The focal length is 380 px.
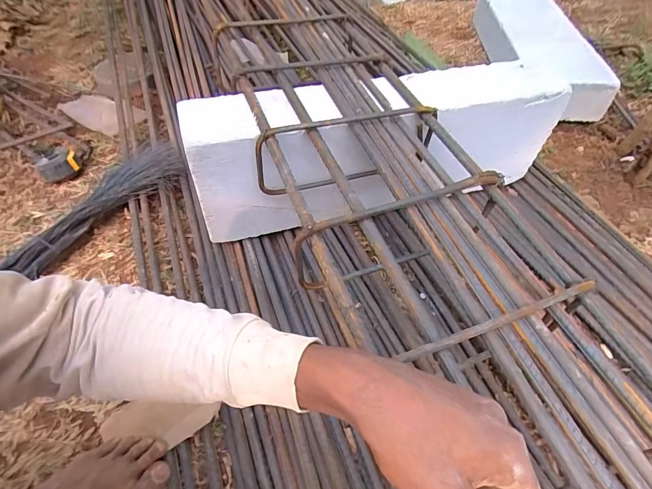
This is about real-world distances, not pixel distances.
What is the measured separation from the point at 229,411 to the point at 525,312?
382mm

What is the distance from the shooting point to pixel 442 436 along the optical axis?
202 millimetres

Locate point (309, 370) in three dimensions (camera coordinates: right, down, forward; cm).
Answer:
(-0.9, 7.3, 22.1)

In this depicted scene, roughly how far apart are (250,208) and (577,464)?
468 mm

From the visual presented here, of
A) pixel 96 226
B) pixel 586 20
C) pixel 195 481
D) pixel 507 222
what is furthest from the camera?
pixel 586 20

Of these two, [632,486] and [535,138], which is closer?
[632,486]

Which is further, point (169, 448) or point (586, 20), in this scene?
point (586, 20)

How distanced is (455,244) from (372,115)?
20.3cm

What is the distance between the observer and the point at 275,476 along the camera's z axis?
45.2cm

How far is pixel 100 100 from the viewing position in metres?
1.025

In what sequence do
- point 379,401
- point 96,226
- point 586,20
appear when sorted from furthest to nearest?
point 586,20
point 96,226
point 379,401

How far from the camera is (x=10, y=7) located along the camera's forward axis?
130.3 centimetres

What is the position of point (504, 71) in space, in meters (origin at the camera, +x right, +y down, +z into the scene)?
(0.301, -0.292, 0.650)

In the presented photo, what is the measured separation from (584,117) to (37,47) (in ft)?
5.185

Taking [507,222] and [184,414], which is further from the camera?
[507,222]

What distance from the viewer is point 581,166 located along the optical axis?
35.58 inches

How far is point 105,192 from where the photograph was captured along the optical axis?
68.5 cm

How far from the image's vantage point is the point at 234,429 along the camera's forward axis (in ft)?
1.615

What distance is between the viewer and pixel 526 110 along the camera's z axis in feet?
1.972

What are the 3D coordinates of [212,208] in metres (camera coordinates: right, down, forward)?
(-0.164, -0.052, 0.547)

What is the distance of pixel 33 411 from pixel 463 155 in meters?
0.665

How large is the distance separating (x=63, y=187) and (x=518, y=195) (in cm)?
91.0

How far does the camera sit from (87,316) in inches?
10.98
